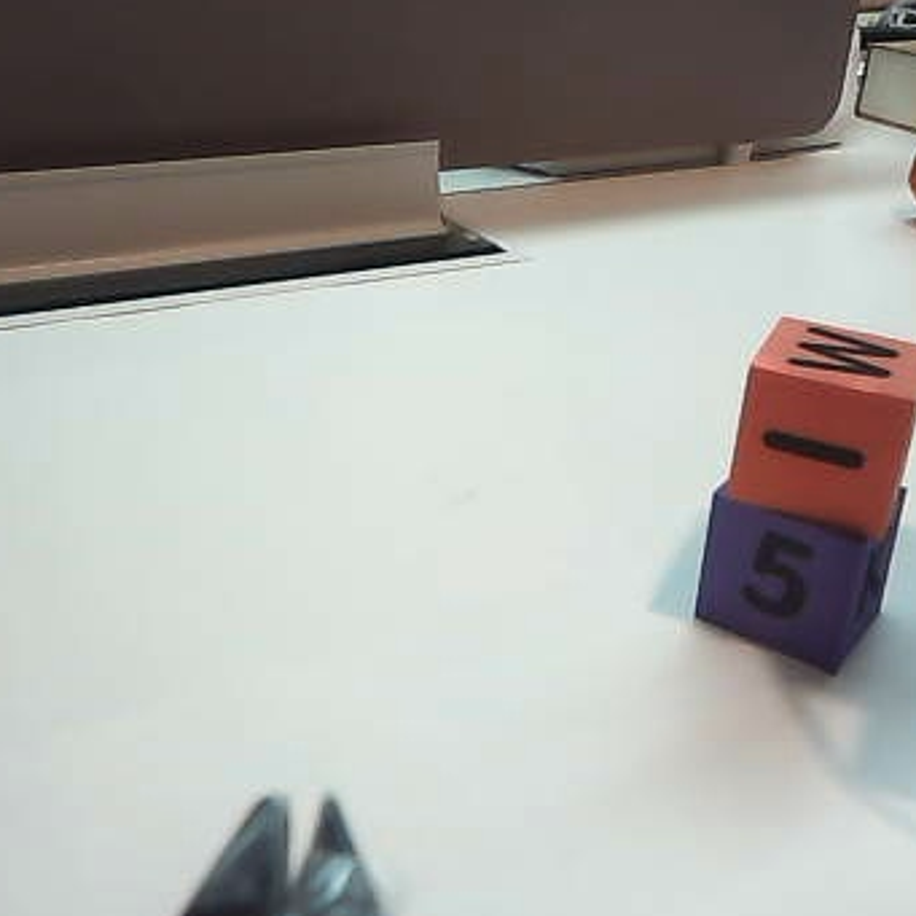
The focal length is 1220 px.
(1) Determine the axial distance between the fingertips and the orange-red block near (x=834, y=393). Answer in inches.
Solution: 10.3
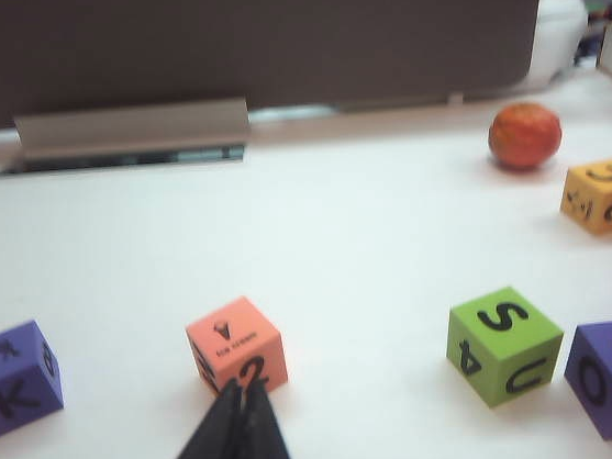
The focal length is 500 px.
(2) Determine the axial distance between the fingertips and the green block near (x=502, y=344). Answer in inches.
Solution: 6.5
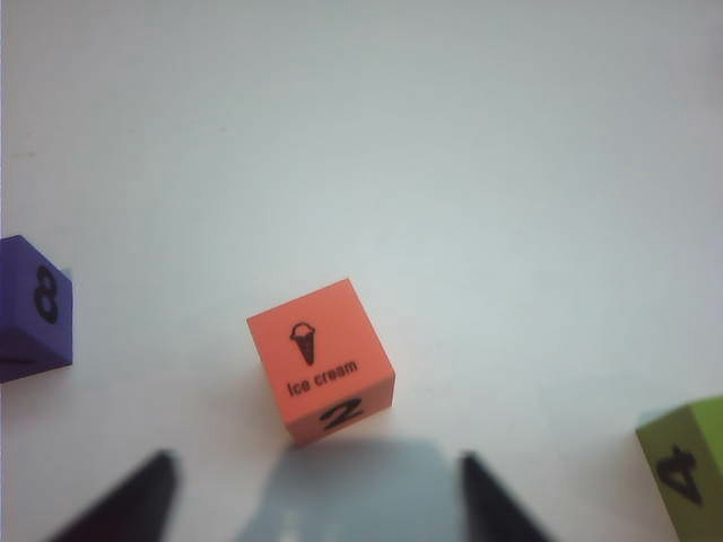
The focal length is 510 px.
(3) Determine the axial distance between the fingertips and the purple block near (x=36, y=293). Answer in inches.
Solution: 5.7
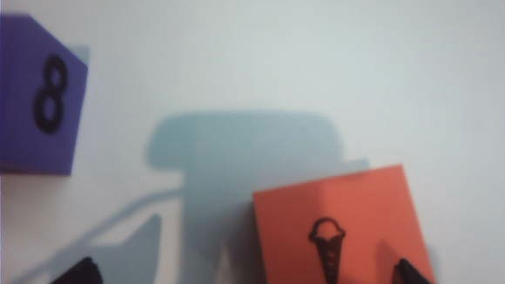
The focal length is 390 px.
(4) Determine the axial distance between the fingertips and the purple block. Answer in inches.
Solution: 2.7
